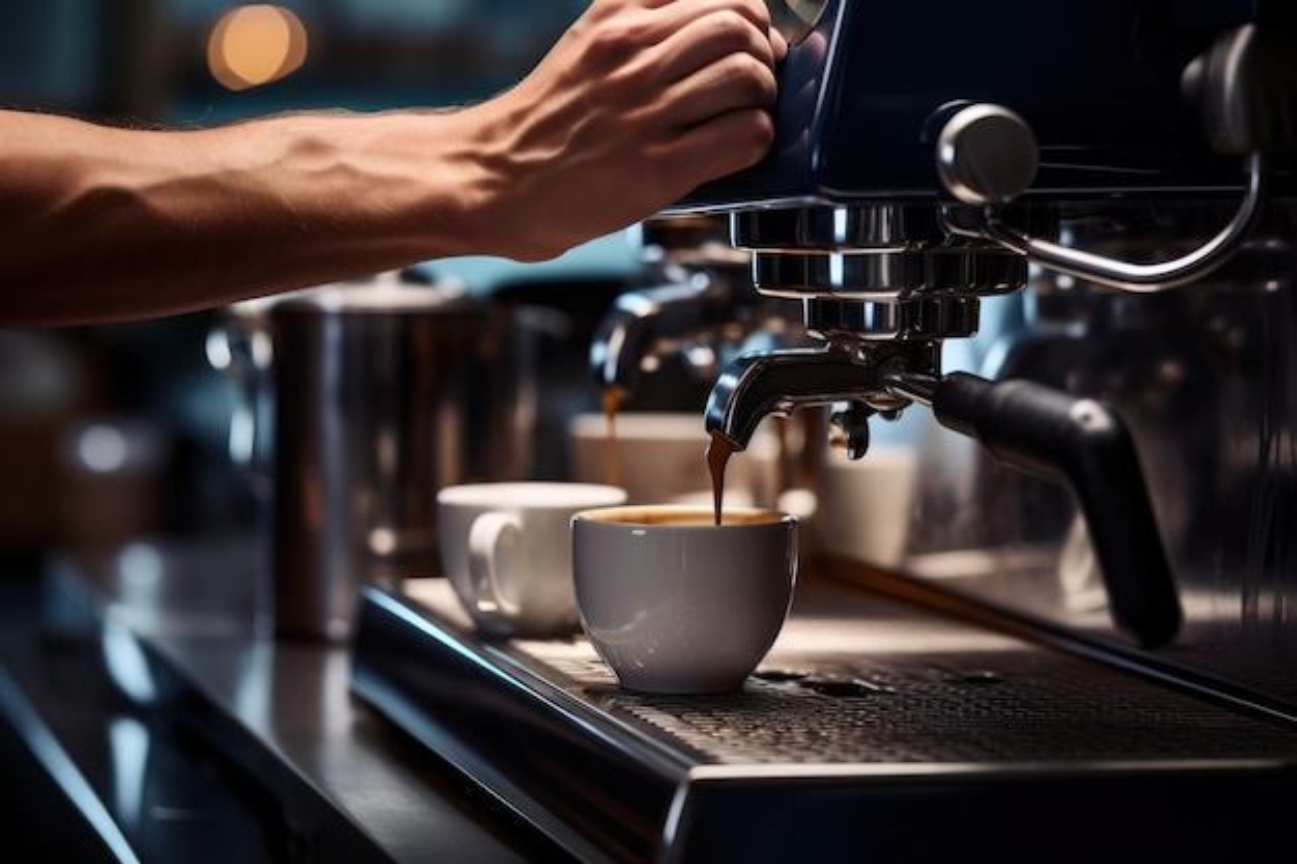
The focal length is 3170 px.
> Planning a pinch grasp on the white ceramic cup at [682, 591]: how wide is it, in m? Return JSON.
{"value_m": 0.08}
> What's the depth of the second white cup at [514, 552] in this frame, in m? Return JSON.
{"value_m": 1.29}
> Which is closer to the camera if you compare the white ceramic cup at [682, 591] and the milk pitcher at [365, 432]? Return JSON.
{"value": "white ceramic cup"}
